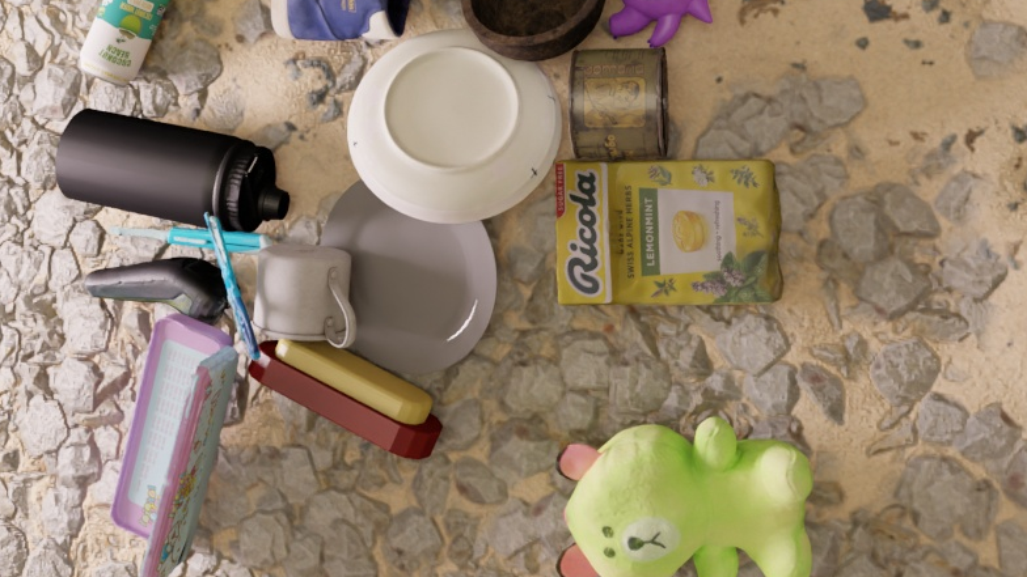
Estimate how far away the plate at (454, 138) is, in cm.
100.6
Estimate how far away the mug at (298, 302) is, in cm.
102.2
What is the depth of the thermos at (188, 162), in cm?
107.4
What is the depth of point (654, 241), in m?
0.959
